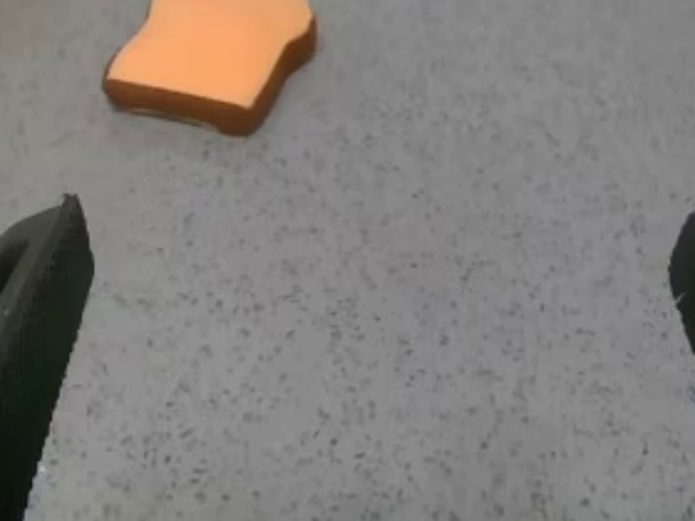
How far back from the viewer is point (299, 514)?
270 millimetres

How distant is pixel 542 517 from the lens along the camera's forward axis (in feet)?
0.907

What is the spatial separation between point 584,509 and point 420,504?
0.057 metres

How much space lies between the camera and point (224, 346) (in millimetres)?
318

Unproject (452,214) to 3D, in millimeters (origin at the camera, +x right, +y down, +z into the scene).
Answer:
(49, -21, 382)

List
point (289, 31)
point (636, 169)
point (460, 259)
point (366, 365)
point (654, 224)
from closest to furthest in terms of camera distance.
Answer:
point (366, 365), point (460, 259), point (654, 224), point (636, 169), point (289, 31)

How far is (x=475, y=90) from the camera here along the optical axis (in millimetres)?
456

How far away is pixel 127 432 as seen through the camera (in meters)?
0.287

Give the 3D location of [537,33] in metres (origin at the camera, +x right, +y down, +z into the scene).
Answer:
(0.117, -0.141, 0.506)

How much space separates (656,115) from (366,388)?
10.01 inches

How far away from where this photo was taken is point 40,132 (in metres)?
0.403

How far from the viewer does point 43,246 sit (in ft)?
0.353

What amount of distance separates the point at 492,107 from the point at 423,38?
3.07 inches

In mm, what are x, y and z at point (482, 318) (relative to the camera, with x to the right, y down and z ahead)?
(56, 24, 338)

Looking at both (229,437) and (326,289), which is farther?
(326,289)

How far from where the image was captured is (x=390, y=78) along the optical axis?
460mm

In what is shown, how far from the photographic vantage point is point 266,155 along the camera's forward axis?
0.403 m

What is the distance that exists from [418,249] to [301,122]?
0.347 ft

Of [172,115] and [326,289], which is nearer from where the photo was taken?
[326,289]

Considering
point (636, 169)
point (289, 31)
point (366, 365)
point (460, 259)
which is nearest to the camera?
point (366, 365)

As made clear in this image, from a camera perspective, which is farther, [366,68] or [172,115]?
[366,68]

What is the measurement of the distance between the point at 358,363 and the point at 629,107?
0.243 m
